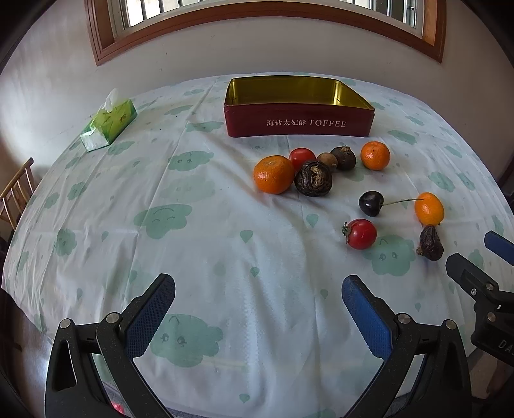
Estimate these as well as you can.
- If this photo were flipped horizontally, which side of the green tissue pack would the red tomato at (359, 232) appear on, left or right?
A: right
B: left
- B
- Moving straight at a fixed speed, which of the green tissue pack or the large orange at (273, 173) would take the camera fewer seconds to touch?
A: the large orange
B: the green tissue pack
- A
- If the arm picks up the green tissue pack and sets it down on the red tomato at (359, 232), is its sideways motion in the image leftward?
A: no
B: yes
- A
